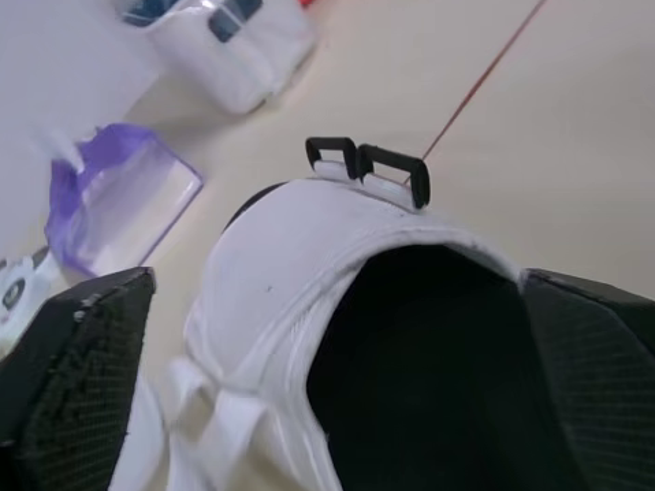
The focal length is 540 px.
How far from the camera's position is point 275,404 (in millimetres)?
149

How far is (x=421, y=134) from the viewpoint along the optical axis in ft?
0.927

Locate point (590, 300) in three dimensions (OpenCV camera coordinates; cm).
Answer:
(3.9, 0.8, 8.2)

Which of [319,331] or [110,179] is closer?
[319,331]

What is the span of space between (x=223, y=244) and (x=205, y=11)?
0.219 m

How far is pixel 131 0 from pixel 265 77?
0.403 feet

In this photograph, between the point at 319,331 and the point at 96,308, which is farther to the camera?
the point at 319,331

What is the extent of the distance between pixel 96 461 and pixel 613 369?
0.230 ft

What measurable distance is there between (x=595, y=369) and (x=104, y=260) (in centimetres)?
34.9

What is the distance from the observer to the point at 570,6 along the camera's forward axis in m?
0.283

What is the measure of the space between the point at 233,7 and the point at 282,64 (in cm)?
5.5

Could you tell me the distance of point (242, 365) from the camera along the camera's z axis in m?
0.156

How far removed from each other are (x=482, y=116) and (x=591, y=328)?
0.669ft

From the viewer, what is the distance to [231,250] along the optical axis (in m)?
0.203

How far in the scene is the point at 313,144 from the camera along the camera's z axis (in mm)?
211

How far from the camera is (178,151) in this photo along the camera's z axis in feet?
1.436

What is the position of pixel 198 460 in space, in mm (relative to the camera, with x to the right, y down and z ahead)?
(-49, 81, 200)

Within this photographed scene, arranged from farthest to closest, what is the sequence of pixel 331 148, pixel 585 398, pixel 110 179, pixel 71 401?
1. pixel 110 179
2. pixel 331 148
3. pixel 585 398
4. pixel 71 401

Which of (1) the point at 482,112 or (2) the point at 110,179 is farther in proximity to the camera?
(2) the point at 110,179

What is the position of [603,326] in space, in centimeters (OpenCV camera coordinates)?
(3.8, 1.1, 7.8)

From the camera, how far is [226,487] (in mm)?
197

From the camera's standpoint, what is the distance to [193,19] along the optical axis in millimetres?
356

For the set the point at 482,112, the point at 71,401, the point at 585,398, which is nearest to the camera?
the point at 71,401
